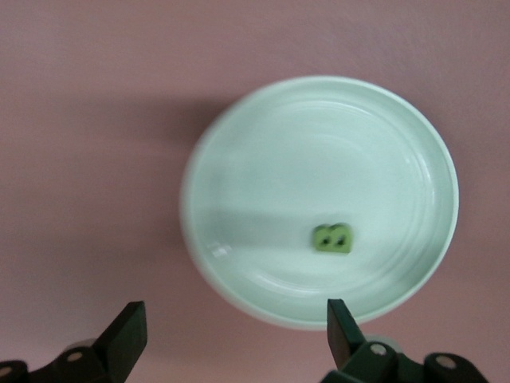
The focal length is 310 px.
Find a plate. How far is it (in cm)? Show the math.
Pixel: (327, 153)
Opposite edges: (182, 203), (457, 203)
Size in the image = 457 − 182 = 275 px
Physical size ≈ 19.8 cm
Depth = focal length × physical size ÷ size in the image = 310 × 19.8 ÷ 275 = 22.3 cm
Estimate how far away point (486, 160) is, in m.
0.226
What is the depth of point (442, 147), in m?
0.203
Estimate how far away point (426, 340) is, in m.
0.280
